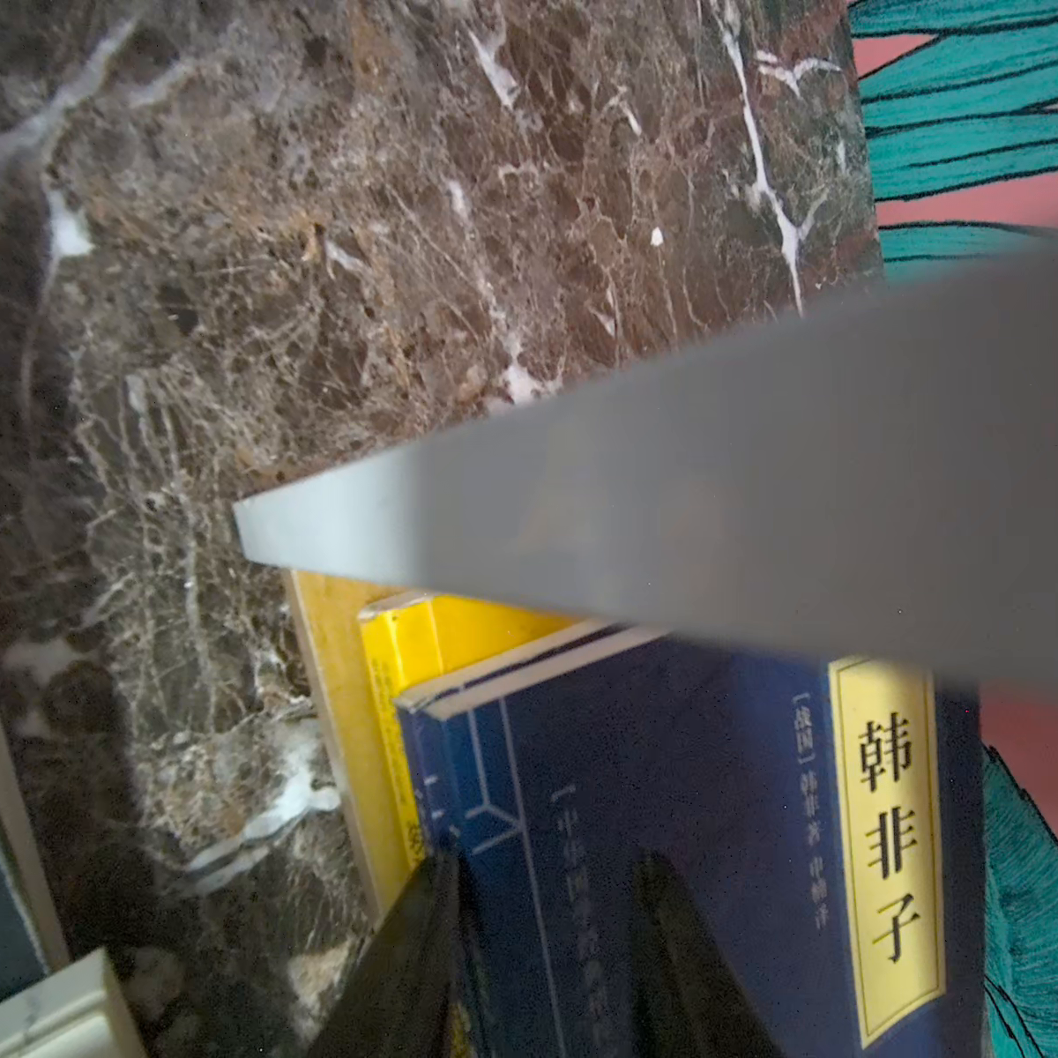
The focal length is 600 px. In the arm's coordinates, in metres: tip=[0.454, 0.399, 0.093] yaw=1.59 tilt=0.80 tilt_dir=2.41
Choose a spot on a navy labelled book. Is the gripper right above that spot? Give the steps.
Navy labelled book: pixel (621, 747)
Going straight down, the gripper lands at: (532, 888)
Error right in the image: about 0.016 m
Error up in the image: about 0.019 m
Image right, in the arm's axes = (cos(yaw), sin(yaw)) = (cos(1.59), sin(1.59)) = (-0.019, 1.000)
Image up, in the arm's axes = (-sin(yaw), cos(yaw)) = (-1.000, -0.019)
Move = error right * image right + error up * image up = 0.016 * (-0.019, 1.000) + 0.019 * (-1.000, -0.019) = (-0.019, 0.016) m
New position = tip + move = (0.454, 0.399) + (-0.019, 0.016) = (0.435, 0.415) m
Length of the move = sqrt((-0.019)^2 + 0.016^2) = 0.025 m
Lined up (within 0.02 m)? 0.025 >= 0.02, so no
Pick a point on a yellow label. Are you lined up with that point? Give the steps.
Yellow label: pixel (879, 696)
Going straight down, the gripper lands at: (532, 888)
Error right in the image: about 0.086 m
Error up in the image: about 0.022 m
Image right, in the arm's axes = (cos(yaw), sin(yaw)) = (cos(1.59), sin(1.59)) = (-0.019, 1.000)
Image up, in the arm's axes = (-sin(yaw), cos(yaw)) = (-1.000, -0.019)
Move = error right * image right + error up * image up = 0.086 * (-0.019, 1.000) + 0.022 * (-1.000, -0.019) = (-0.024, 0.086) m
New position = tip + move = (0.454, 0.399) + (-0.024, 0.086) = (0.430, 0.485) m
Length of the move = sqrt((-0.024)^2 + 0.086^2) = 0.089 m
Lined up (within 0.02 m)? 0.089 >= 0.02, so no
